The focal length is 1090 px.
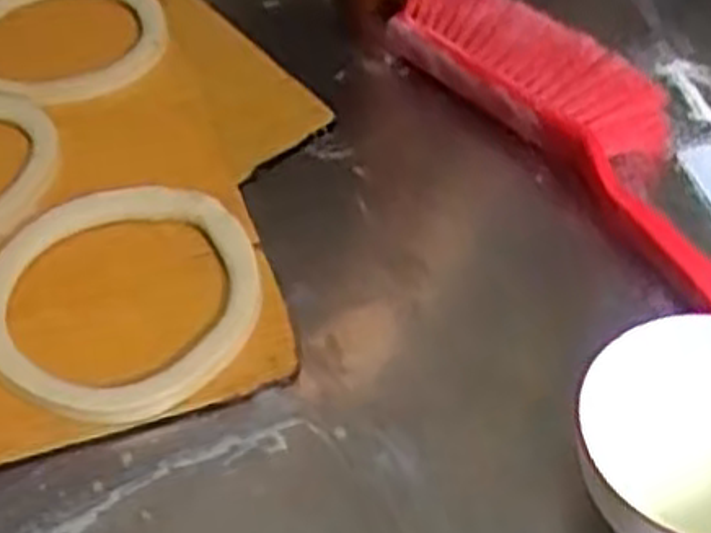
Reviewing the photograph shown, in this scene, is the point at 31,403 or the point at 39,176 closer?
the point at 31,403

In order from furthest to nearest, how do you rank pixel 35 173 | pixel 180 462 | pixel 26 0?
1. pixel 26 0
2. pixel 35 173
3. pixel 180 462

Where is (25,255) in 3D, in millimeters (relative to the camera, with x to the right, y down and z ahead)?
(-219, -8, 716)

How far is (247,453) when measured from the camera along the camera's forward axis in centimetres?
62.5

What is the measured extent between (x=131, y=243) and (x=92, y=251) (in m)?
0.03

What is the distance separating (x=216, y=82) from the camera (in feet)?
2.92

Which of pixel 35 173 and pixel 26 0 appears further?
pixel 26 0

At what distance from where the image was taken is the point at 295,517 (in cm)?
60.1

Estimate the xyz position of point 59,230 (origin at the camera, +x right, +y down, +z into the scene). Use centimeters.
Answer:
(-20.2, -2.4, 73.6)

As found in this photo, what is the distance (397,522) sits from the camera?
23.55 inches

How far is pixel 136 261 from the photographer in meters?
0.72

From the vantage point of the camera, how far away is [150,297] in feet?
2.32

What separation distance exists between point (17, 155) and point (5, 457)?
0.31 metres

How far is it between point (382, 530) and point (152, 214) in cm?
28.4

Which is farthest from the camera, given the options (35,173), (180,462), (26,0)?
(26,0)

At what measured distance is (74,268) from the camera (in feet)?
2.36

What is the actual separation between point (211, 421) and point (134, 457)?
0.167 feet

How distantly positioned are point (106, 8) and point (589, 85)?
1.635ft

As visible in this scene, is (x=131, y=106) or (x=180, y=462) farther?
(x=131, y=106)

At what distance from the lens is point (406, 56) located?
89.9 centimetres

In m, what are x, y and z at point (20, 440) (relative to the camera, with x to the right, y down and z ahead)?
(-0.193, 0.101, 0.624)

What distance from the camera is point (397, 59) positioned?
885mm

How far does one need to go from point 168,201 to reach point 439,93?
0.806 feet
